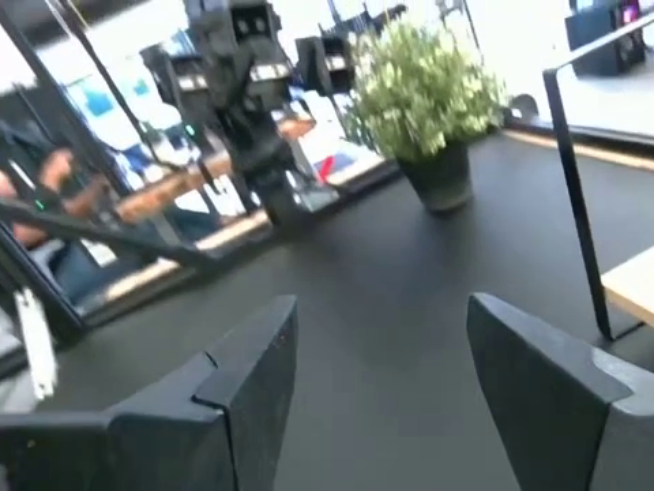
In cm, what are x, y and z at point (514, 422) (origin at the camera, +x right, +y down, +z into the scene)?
(3.6, 3.4, 8.2)

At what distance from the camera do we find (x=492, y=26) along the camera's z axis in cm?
381.1

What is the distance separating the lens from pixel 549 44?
3.62m

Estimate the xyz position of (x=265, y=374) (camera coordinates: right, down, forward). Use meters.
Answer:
(-0.011, 0.023, 0.079)

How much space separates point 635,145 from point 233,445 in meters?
0.53

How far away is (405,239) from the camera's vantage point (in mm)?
518

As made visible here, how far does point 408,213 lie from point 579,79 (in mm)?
3520

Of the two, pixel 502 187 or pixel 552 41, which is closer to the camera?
pixel 502 187

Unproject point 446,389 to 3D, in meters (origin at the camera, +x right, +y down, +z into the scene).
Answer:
(0.083, 0.100, 0.303)

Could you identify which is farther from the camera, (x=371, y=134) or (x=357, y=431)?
(x=371, y=134)

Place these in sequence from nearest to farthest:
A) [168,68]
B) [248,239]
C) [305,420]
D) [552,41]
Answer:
[305,420] < [168,68] < [248,239] < [552,41]

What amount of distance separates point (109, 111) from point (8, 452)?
9.640 ft

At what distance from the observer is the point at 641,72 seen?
9.562ft

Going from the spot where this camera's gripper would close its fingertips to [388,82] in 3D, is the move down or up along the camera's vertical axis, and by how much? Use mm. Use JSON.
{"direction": "up", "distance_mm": 176}

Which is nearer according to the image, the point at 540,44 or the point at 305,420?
the point at 305,420

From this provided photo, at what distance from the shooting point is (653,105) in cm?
241.3

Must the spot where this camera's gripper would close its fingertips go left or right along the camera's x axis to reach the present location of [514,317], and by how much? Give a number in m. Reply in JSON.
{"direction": "right", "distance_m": 0.021}

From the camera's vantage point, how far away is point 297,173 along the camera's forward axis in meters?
0.67

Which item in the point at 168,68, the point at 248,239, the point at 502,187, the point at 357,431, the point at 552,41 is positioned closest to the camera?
the point at 357,431

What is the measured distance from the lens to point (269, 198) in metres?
0.66

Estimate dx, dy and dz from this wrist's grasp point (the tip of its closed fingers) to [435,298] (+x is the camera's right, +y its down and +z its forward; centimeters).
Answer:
(8.1, 2.9, 28.9)

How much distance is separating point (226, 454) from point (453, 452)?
237mm

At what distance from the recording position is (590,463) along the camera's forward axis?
0.06 meters

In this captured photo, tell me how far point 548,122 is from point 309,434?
0.53 meters

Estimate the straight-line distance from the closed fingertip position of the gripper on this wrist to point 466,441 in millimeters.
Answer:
196

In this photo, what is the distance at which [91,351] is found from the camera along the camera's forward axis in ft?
2.07

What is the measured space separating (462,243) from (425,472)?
0.839 ft
